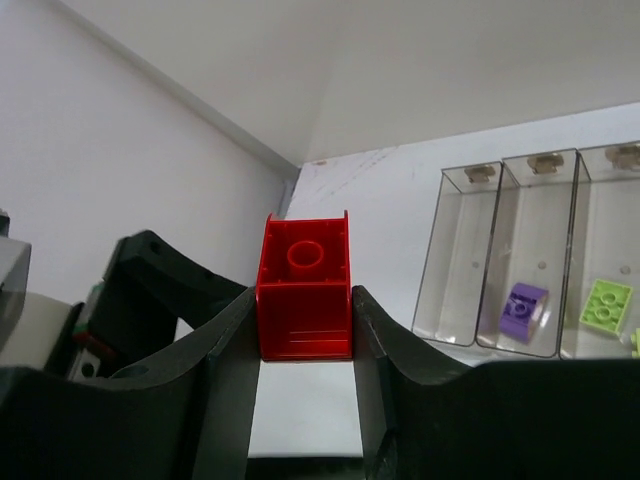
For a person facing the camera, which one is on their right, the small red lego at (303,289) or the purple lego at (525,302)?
the small red lego
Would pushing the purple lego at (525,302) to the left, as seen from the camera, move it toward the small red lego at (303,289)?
yes
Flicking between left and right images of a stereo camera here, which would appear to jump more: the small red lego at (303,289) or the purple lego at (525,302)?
the small red lego
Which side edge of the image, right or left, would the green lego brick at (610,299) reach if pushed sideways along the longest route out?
left
